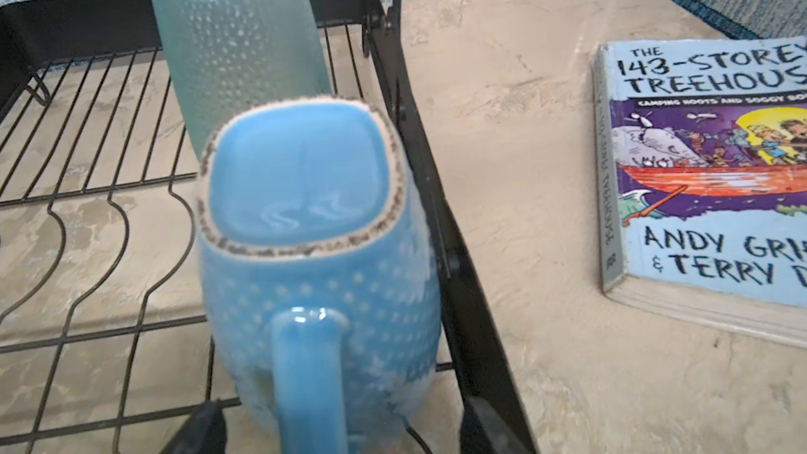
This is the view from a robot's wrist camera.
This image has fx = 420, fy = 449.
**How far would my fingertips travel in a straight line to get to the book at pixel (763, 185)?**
about 25.5 centimeters

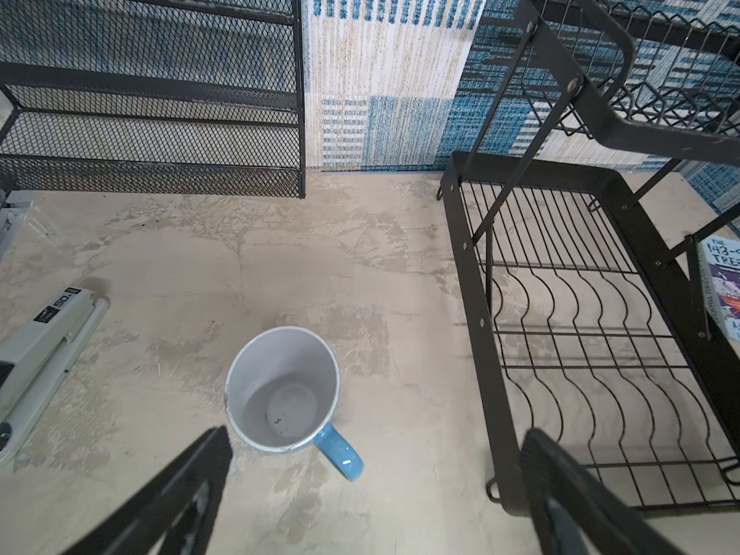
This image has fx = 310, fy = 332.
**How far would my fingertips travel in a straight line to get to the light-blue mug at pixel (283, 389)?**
about 24.5 centimeters

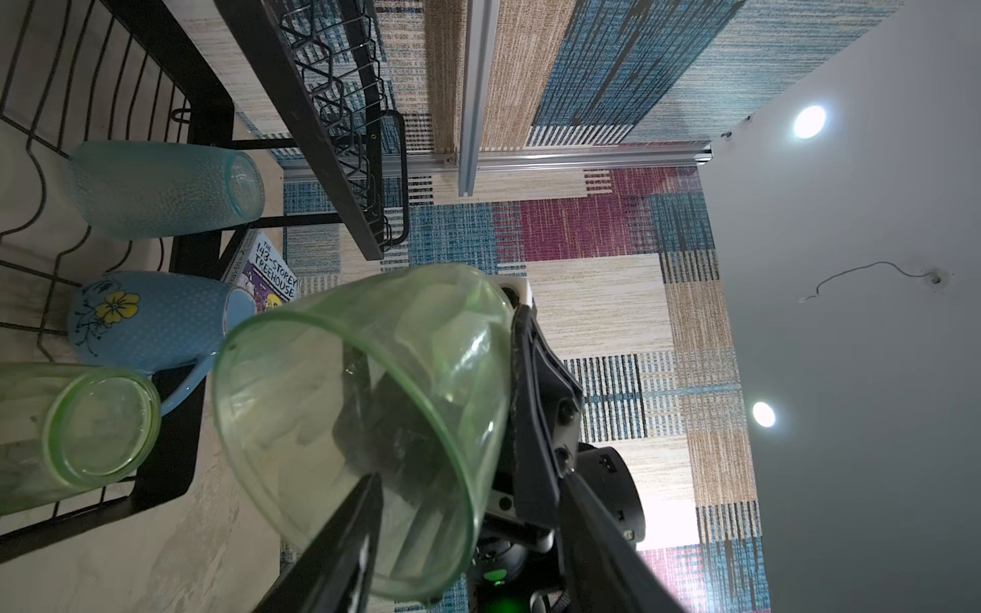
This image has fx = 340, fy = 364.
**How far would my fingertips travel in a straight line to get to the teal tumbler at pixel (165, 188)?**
about 33.6 centimeters

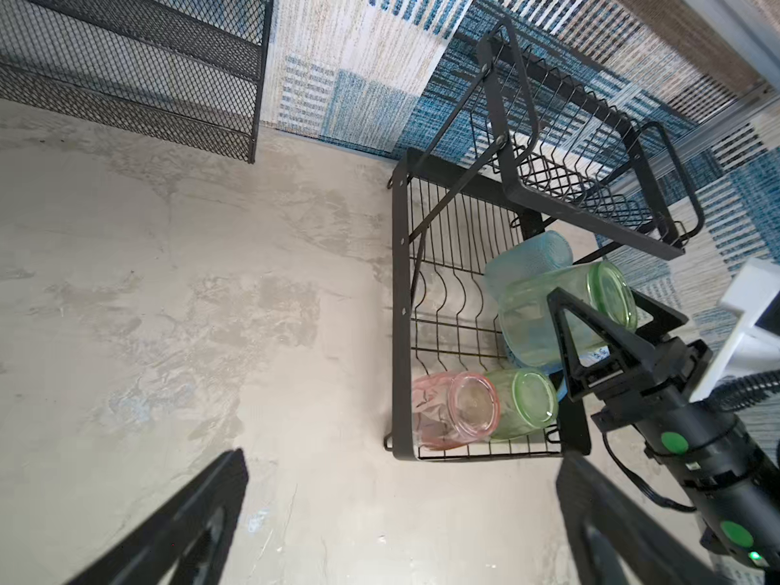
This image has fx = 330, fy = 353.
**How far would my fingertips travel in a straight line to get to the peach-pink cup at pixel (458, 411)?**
about 24.3 centimeters

